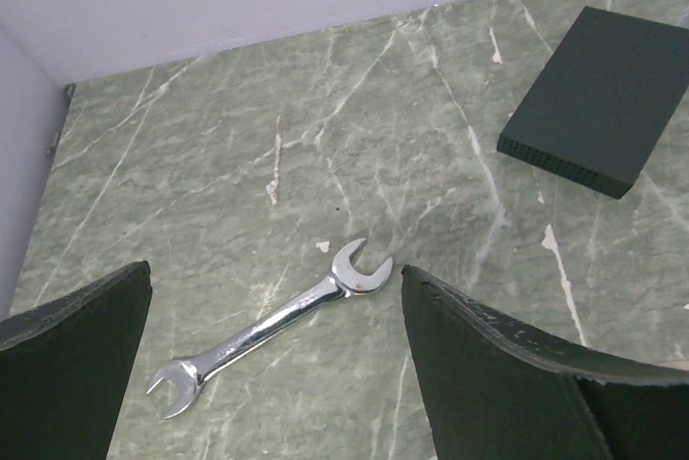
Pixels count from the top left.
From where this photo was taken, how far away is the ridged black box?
Approximately 33.9 centimetres.
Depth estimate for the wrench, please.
Approximately 35.2 centimetres.
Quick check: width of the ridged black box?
I'd put it at 10.1 centimetres.
